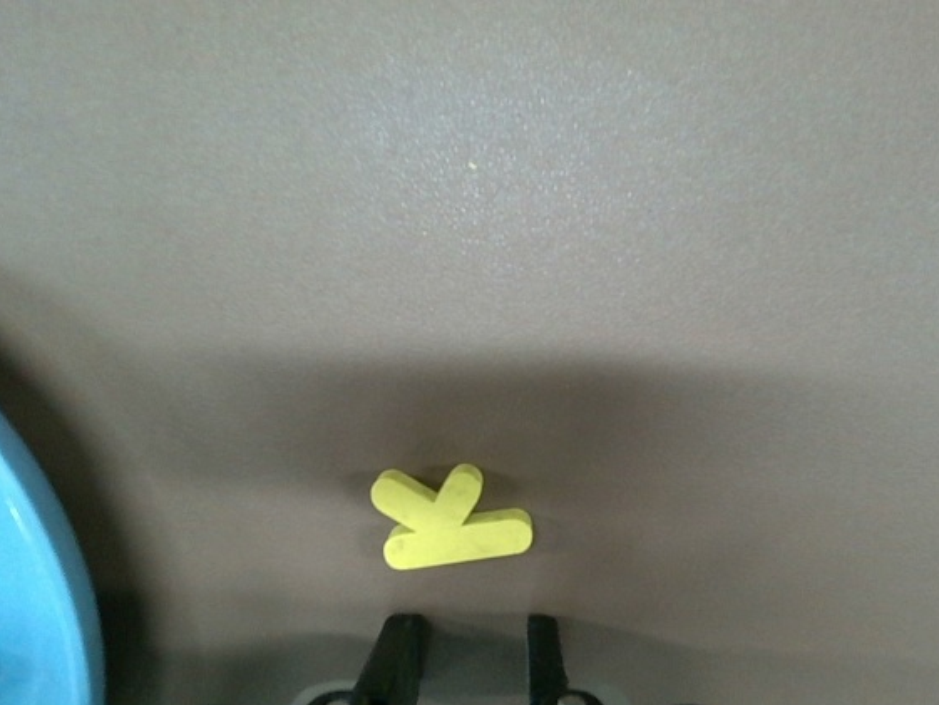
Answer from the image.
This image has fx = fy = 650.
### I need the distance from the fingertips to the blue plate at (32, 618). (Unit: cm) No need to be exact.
10 cm

